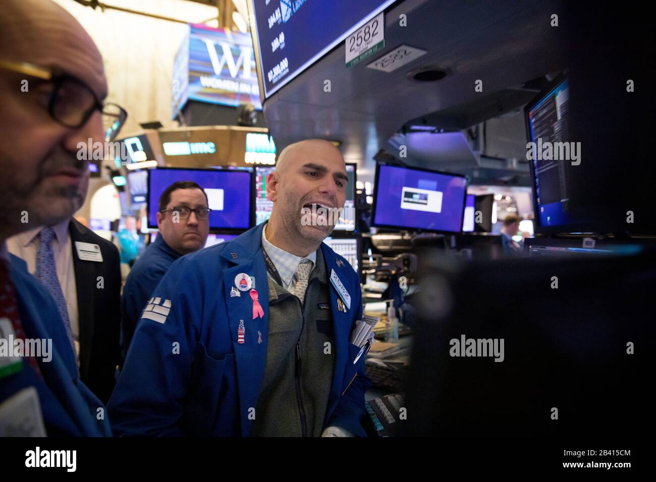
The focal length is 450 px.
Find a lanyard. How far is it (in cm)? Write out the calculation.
Pixel: (271, 267)
Endpoints: (262, 246), (281, 285)
Apparent size = sqrt((281 - 262)^2 + (285 - 246)^2) = 43 px
Real size ≈ 10.8 cm
Depth = focal length * real size / apparent size = 450 * 10.8 / 43 = 113.0 cm
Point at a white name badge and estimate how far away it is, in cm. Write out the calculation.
Pixel: (340, 288)
Endpoints: (330, 269), (350, 308)
Apparent size = sqrt((350 - 330)^2 + (308 - 269)^2) = 44 px
Real size ≈ 11.4 cm
Depth = focal length * real size / apparent size = 450 * 11.4 / 44 = 116.6 cm
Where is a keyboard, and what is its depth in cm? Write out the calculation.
Pixel: (386, 414)
Endpoints: (378, 436), (393, 394)
Apparent size = sqrt((393 - 378)^2 + (436 - 394)^2) = 45 px
Real size ≈ 11.1 cm
Depth = focal length * real size / apparent size = 450 * 11.1 / 45 = 111.0 cm
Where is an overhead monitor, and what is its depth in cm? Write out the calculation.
Pixel: (551, 159)
Endpoints: (548, 87), (557, 231)
Apparent size = sqrt((557 - 548)^2 + (231 - 87)^2) = 144 px
Real size ≈ 35.0 cm
Depth = focal length * real size / apparent size = 450 * 35.0 / 144 = 109.4 cm
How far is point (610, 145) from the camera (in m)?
0.801
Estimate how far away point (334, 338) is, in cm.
109.8
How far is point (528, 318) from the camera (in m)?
0.563
